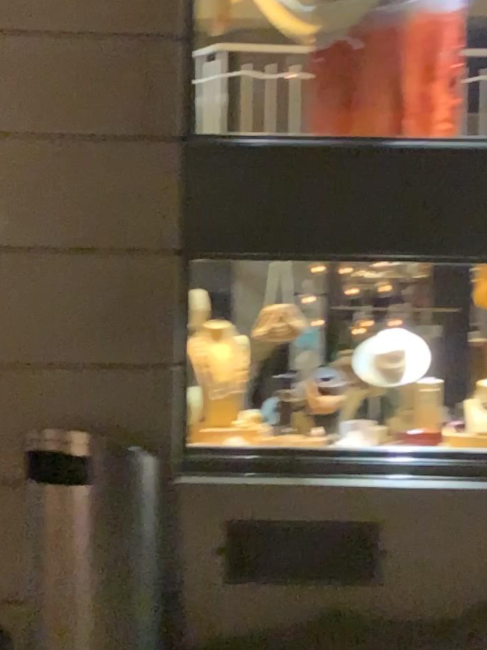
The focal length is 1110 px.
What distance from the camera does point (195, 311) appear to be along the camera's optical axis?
4762 millimetres

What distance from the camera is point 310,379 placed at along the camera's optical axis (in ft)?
16.3

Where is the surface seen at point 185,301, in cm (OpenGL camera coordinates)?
(-25, 10, -470)

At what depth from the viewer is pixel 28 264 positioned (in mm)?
4452

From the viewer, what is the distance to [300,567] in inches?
185

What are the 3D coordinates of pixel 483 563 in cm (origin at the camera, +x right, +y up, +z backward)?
(99, -98, -475)

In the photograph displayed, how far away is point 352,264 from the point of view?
4.74 metres

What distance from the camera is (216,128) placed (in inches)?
183

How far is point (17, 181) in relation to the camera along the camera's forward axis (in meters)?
4.41

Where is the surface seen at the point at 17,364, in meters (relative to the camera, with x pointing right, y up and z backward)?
(-0.92, -0.16, -4.49)

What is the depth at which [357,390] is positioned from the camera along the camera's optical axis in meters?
5.00

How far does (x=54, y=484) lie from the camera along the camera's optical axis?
403 cm

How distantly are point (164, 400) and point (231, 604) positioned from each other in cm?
90
